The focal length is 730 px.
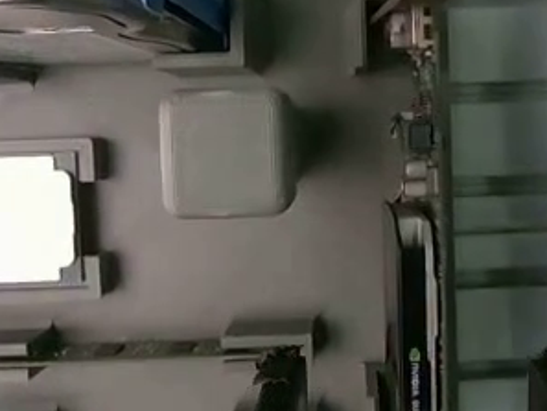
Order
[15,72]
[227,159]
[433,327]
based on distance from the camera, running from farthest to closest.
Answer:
[15,72] > [433,327] > [227,159]

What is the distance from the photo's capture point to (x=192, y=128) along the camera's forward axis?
0.538ft

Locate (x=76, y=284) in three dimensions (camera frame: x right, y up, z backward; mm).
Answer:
(-78, -31, -308)

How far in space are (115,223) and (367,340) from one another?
0.380ft

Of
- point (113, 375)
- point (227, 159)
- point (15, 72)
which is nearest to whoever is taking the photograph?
point (227, 159)

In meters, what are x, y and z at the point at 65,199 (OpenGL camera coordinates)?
(-0.081, 0.003, -0.300)

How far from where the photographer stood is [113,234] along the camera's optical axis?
31.5 centimetres

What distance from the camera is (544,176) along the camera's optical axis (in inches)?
11.61

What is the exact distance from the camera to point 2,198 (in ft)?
0.995

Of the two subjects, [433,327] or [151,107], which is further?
[151,107]

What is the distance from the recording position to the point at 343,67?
0.296 m

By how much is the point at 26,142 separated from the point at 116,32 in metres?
0.112

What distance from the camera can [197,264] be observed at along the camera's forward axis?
313mm

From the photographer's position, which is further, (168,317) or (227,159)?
(168,317)

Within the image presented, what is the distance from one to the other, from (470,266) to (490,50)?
9.2 cm

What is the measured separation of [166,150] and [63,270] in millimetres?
157

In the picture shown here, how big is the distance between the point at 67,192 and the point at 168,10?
11.9 centimetres

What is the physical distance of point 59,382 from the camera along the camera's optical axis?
325mm

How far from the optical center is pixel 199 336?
0.315 metres

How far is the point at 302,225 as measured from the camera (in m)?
0.306

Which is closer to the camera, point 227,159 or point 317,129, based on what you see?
point 227,159

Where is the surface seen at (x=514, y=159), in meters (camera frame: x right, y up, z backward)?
(0.102, 0.019, -0.296)

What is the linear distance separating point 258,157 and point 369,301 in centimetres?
15.9
